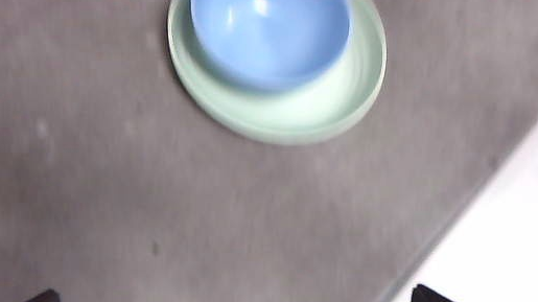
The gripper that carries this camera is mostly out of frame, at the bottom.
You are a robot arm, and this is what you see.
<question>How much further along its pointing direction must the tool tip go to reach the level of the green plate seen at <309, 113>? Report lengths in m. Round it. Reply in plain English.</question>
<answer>Along where the gripper points, the separation between its tips and the green plate seen at <309, 113> is 0.32m.</answer>
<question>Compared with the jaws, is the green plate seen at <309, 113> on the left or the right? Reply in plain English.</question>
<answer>The green plate seen at <309, 113> lies to the gripper's right.</answer>
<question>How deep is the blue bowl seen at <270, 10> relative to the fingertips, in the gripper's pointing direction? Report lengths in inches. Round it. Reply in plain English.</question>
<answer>Looking down the gripper's axis, the fingertips are behind the blue bowl seen at <270, 10> by 15in.</answer>
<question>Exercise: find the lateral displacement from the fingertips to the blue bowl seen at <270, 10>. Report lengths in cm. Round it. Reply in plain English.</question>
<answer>Relative to the jaws, the side-to-side position of the blue bowl seen at <270, 10> is 3cm to the right.</answer>
